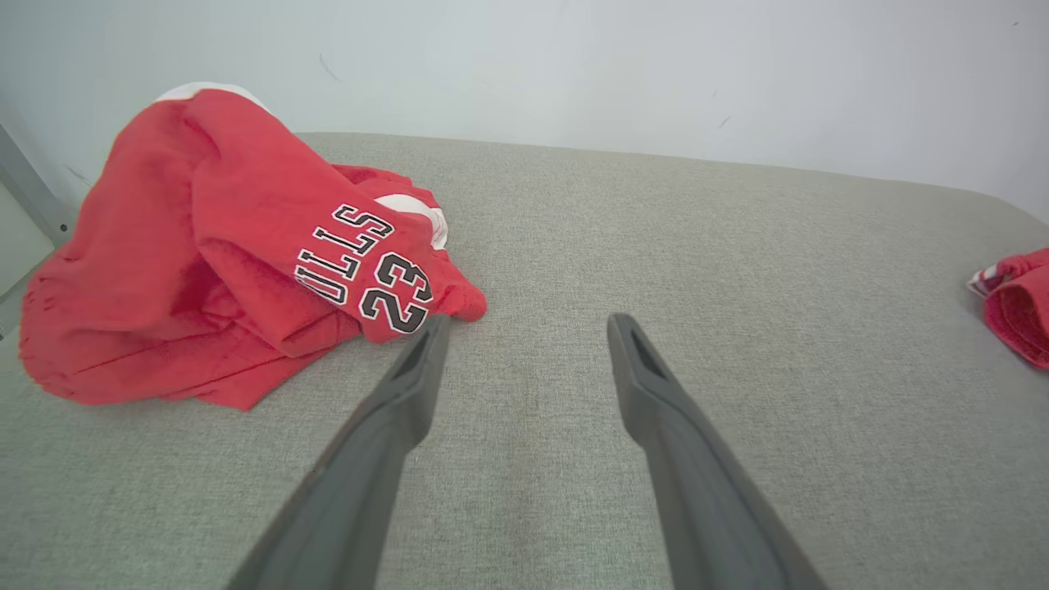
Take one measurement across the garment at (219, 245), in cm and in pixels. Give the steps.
Real size: about 16.1 cm
Edges: (161, 97), (275, 386)
Size in the image = sqrt((275 - 161)^2 + (386 - 97)^2) = 311 px
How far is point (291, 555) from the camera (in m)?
0.05
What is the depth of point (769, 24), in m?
0.51
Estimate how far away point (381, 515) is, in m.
0.07
